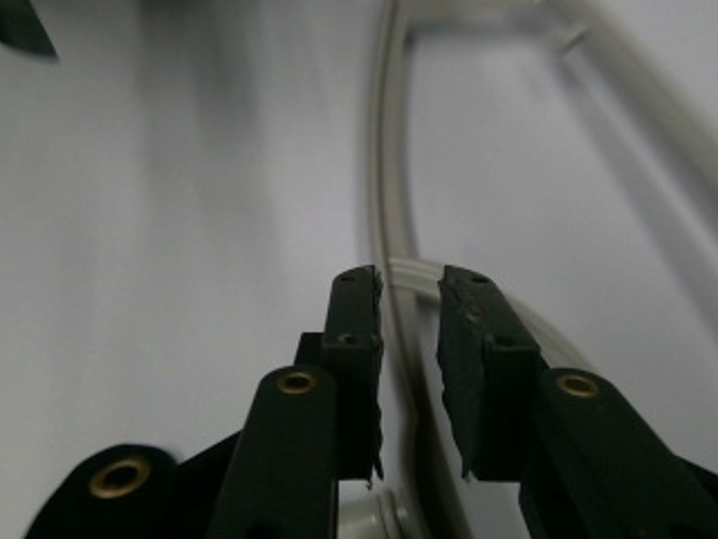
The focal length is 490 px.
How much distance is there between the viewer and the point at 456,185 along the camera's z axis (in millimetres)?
164

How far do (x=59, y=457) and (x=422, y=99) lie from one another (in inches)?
6.45

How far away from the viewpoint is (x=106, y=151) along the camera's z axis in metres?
0.18

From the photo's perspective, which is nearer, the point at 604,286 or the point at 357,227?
the point at 604,286

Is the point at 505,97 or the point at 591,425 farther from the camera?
the point at 505,97

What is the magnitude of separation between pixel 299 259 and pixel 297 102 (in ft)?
0.22

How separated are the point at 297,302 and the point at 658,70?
5.96 inches

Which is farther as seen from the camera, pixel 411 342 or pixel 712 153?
pixel 712 153

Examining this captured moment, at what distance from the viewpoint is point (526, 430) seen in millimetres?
72

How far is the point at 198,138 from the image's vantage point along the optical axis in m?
0.18

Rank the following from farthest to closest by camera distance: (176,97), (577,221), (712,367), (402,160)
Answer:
(176,97), (402,160), (577,221), (712,367)

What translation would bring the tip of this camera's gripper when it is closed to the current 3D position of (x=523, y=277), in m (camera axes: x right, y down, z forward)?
(0.038, -0.004, 0.028)

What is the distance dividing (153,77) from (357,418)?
18.0 cm

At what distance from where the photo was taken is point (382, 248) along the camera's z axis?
0.476ft

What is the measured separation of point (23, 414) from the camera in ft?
0.47

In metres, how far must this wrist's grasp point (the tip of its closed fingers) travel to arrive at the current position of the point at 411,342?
0.02

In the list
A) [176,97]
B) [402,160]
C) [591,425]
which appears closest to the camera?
[591,425]

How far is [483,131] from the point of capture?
17.1 cm

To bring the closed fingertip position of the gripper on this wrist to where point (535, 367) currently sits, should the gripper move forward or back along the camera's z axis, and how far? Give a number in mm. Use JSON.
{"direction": "back", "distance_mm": 42}

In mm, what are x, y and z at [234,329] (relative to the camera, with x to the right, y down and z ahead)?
(-36, 17, 140)

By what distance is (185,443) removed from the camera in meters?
0.12

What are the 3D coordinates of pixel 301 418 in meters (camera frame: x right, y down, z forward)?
(-0.007, 0.018, 0.060)

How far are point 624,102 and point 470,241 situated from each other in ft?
0.26

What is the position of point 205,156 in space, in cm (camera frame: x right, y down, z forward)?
(-5.6, -4.1, 17.7)

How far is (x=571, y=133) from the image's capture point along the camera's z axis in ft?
0.55

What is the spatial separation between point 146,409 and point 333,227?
0.249 ft

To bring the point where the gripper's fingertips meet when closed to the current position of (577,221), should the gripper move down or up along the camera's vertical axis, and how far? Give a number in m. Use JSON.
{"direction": "up", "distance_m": 0.021}
